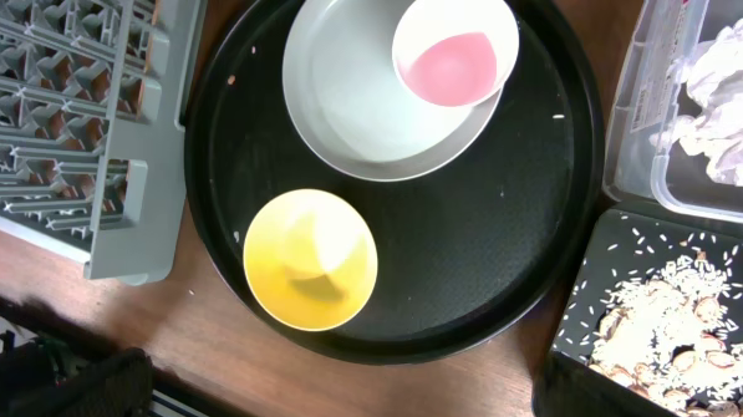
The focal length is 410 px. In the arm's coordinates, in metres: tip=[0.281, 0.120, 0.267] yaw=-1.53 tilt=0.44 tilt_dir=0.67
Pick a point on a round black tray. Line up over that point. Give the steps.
Round black tray: pixel (478, 224)
Going straight down, the gripper lands at: (426, 239)
Error right in the picture: about 0.044 m
Error up in the picture: about 0.015 m
Picture right, in the arm's axes = (cos(yaw), sin(yaw)) = (cos(-1.53), sin(-1.53)) = (0.041, -0.999)
Picture up, in the arm's axes = (-sin(yaw), cos(yaw)) = (0.999, 0.041)
Move = error right * picture right + error up * picture up = 0.044 * (0.041, -0.999) + 0.015 * (0.999, 0.041) = (0.017, -0.043) m
Goal = tip + move = (0.281, 0.120) + (0.017, -0.043) = (0.298, 0.077) m
Distance to move = sqrt(0.017^2 + (-0.043)^2) = 0.046 m
Lined up before moving (within 0.02 m)? 0.046 >= 0.02, so no
